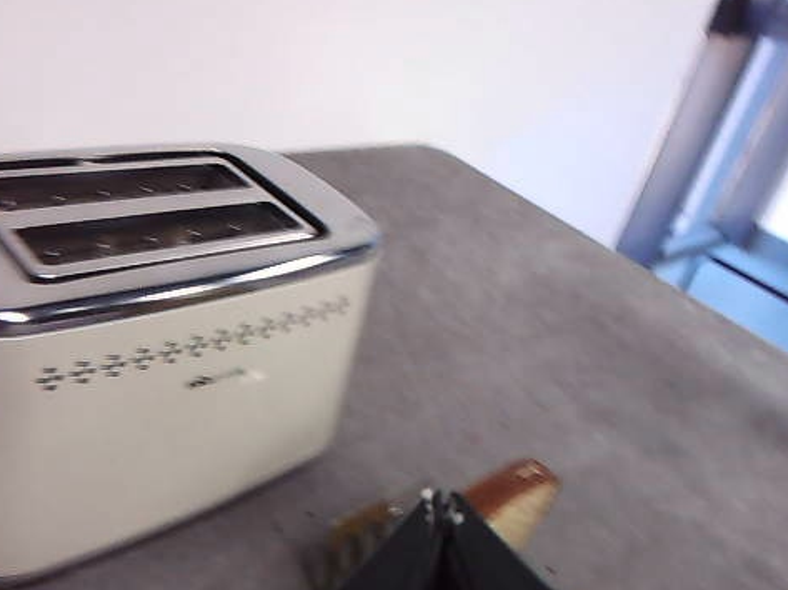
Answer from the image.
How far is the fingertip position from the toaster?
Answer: 25.4 cm.
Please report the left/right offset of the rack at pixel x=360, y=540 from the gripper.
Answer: Left by 4.9 cm.
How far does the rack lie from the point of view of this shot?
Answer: 45.0 cm.
